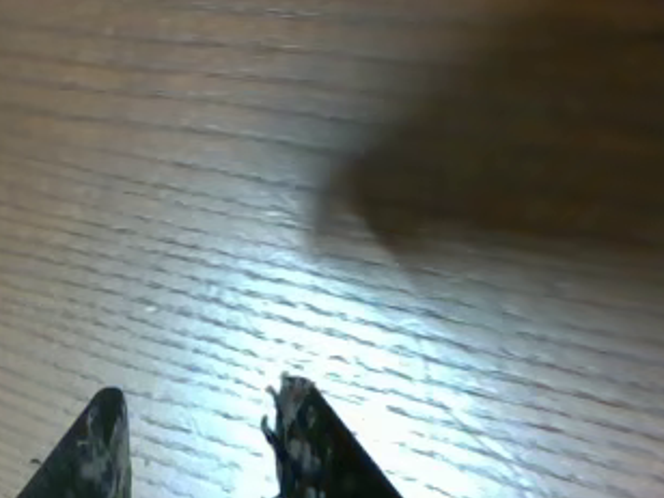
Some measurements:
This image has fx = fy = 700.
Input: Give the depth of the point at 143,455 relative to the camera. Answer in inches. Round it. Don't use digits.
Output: Six inches
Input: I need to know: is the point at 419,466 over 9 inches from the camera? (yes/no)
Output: No
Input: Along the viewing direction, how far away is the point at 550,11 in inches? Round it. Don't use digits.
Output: Four inches
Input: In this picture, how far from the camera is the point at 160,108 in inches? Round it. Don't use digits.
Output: Five inches
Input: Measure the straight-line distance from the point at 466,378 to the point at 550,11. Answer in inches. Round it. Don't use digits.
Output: Two inches
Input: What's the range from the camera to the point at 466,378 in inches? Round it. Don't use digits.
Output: Five inches
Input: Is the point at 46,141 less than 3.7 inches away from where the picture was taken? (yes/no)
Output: No
